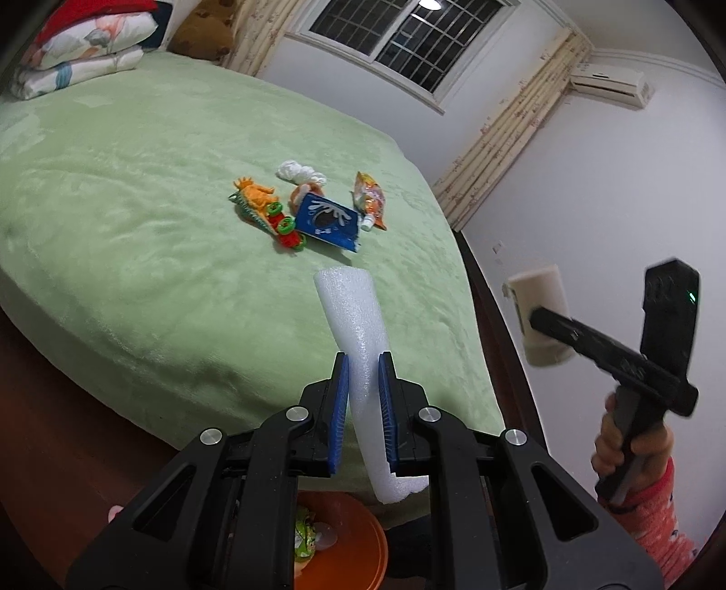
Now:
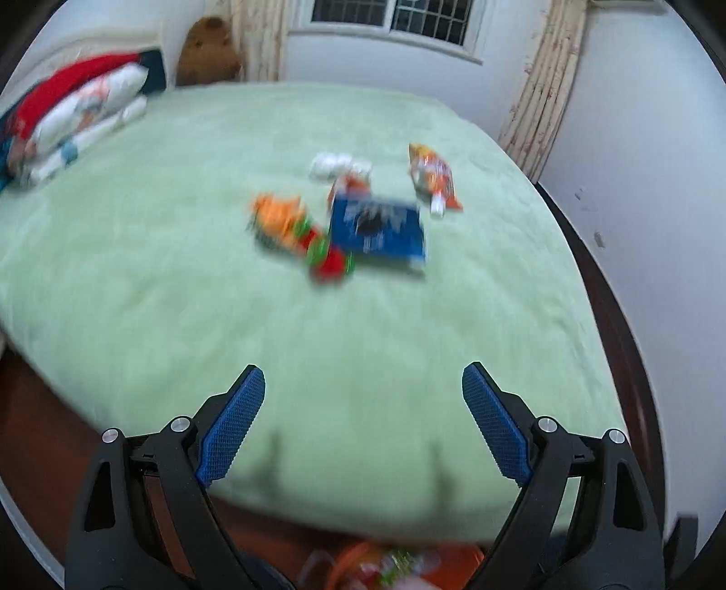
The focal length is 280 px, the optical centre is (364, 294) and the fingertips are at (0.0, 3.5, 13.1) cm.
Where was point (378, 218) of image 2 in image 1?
[331, 213]
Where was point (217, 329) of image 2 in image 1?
[205, 259]
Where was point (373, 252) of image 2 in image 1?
[322, 236]
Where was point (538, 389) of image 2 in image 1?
[423, 351]
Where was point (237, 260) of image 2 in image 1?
[221, 218]
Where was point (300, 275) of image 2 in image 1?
[268, 240]
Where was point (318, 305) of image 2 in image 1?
[279, 262]
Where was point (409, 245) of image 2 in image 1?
[345, 240]
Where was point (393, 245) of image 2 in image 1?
[336, 235]
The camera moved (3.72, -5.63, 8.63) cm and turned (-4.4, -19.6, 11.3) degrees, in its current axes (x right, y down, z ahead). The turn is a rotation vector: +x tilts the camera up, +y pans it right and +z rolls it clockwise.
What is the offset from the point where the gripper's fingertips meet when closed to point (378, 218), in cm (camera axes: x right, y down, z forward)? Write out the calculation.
Same point in image 1: (331, 213)
Lens distortion: too large to triangulate
Depth ≈ 22.0 cm
Right of the camera = (x - centre x) · depth / focal length = (378 - 364) · 22.0 / 280 = 1.1 cm
Down from the camera = (y - centre y) · depth / focal length = (218 - 294) · 22.0 / 280 = -6.0 cm
Offset = (right, down, depth) - fingertips = (1.1, -6.0, 22.0) - (0.0, 3.5, 13.1) = (1.1, -9.5, 8.9) cm
Between the fingers? no
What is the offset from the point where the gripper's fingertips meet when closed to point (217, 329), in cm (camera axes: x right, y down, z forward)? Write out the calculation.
Same point in image 1: (205, 259)
Lens distortion: too large to triangulate
Depth ≈ 18.3 cm
Right of the camera ≈ -10.8 cm
Down from the camera ≈ 2.5 cm
Offset = (right, down, depth) - fingertips = (-10.8, 2.5, 18.3) - (0.0, 3.5, 13.1) = (-10.8, -1.0, 5.2) cm
Between the fingers? no
